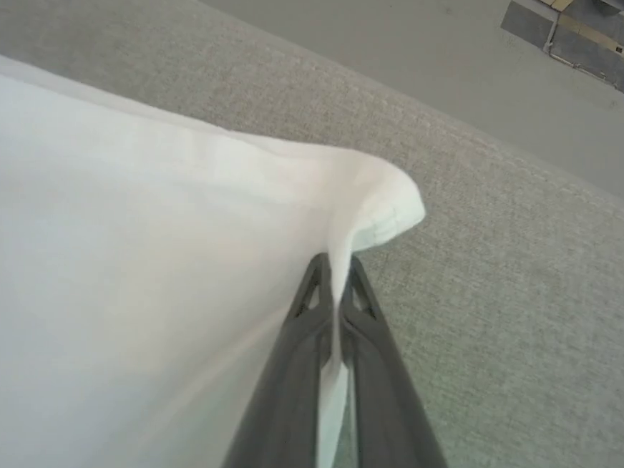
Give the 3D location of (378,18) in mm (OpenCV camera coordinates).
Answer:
(96, -309, 497)

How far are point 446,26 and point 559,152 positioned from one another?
240 millimetres

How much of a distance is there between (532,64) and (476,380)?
0.551 m

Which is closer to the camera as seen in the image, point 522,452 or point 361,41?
point 522,452

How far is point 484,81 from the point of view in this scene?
48.3 cm

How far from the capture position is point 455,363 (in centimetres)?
10.0

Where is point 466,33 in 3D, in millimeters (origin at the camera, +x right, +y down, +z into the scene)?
(221, -285, 488)

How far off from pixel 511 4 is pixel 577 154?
238 millimetres

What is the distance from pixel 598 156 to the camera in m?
0.483

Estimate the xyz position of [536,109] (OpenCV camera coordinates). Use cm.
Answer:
(31.7, -17.7, 48.3)

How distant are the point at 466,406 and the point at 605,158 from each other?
559mm

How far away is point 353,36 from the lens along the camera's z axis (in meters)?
0.487

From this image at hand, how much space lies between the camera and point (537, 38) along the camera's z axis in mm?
491

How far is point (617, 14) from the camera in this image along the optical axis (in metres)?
0.488

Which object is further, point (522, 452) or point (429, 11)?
point (429, 11)

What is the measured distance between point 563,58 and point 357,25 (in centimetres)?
30.3

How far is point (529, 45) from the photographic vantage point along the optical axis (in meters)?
0.490

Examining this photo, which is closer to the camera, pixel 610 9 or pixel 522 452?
pixel 522 452

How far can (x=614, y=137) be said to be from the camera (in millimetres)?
488

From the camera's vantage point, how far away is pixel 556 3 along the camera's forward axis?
0.483 m

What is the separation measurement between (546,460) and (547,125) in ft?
1.679
